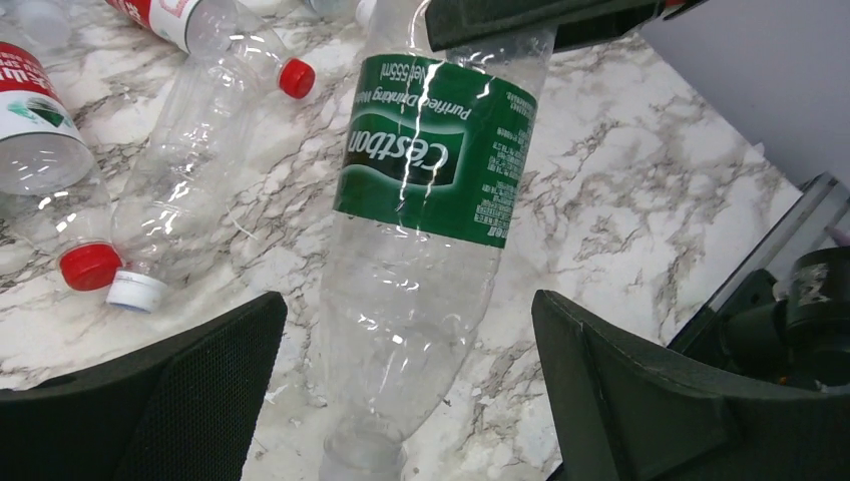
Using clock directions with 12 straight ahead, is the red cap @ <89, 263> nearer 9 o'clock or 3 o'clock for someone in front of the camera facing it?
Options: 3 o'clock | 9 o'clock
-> 3 o'clock
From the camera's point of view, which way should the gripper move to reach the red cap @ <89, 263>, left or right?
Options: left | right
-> left
